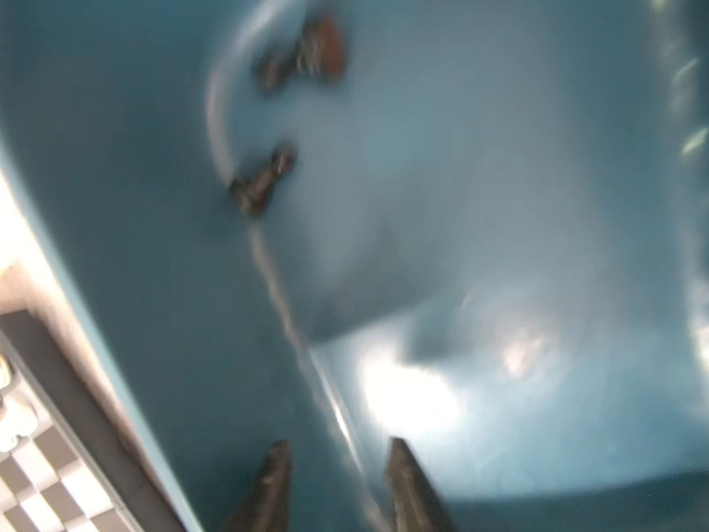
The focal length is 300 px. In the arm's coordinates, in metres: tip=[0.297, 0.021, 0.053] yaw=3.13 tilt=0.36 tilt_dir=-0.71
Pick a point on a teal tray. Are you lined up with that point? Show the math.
Teal tray: pixel (113, 240)
Where the gripper would land: (359, 390)
Offset right in the image ≈ -0.059 m
Offset up in the image ≈ 0.063 m
Image right, in the arm's axes = (cos(yaw), sin(yaw)) = (cos(3.13), sin(3.13)) = (-1.000, 0.012)
Image up, in the arm's axes = (-sin(yaw), cos(yaw)) = (-0.012, -1.000)
Move = offset right × image right + offset up × image up = -0.059 × (-1.000, 0.012) + 0.063 × (-0.012, -1.000) = (0.058, -0.064) m
New position = tip + move = (0.297, 0.021) + (0.058, -0.064) = (0.355, -0.043) m
Length of the move = √(0.058² + (-0.064)²) = 0.086 m
Lined up (within 0.02 m)? 0.086 ≥ 0.02, so no
